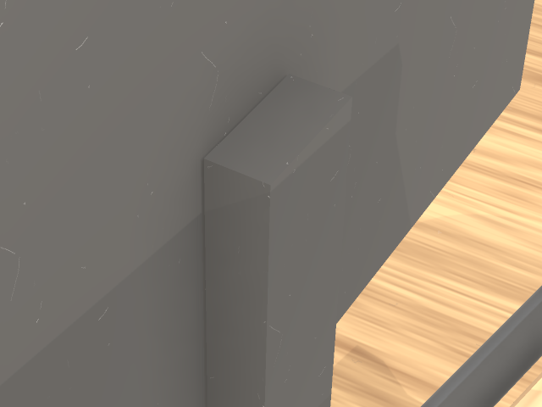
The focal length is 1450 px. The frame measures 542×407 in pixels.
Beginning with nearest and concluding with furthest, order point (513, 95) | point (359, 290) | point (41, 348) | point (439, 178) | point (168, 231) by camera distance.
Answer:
point (41, 348) → point (168, 231) → point (359, 290) → point (439, 178) → point (513, 95)

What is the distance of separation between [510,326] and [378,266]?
361 millimetres

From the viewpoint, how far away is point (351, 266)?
646 mm

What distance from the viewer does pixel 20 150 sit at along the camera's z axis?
0.375 m

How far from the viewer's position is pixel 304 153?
0.476m

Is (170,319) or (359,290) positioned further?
(359,290)

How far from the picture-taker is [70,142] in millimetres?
395

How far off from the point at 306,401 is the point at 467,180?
0.359 m

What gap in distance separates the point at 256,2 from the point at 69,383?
0.440ft

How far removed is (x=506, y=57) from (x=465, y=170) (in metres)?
0.169

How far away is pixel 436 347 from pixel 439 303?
0.034m

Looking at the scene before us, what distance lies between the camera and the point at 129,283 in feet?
1.502

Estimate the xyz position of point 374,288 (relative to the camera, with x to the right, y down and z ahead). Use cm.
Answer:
(5.9, 4.8, 82.6)

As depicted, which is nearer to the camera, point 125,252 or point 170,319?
point 125,252

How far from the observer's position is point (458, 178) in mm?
901

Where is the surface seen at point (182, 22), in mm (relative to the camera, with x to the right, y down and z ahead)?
(-26, -53, 427)

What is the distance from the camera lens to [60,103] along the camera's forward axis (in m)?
0.384

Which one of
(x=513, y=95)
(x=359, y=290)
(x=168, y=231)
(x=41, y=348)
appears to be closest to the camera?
(x=41, y=348)

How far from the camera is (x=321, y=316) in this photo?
1.804 feet

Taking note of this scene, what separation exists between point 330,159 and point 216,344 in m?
0.081

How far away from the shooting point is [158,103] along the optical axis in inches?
17.01

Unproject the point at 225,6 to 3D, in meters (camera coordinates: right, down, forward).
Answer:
(-0.014, -0.061, 0.448)

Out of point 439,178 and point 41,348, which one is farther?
point 439,178
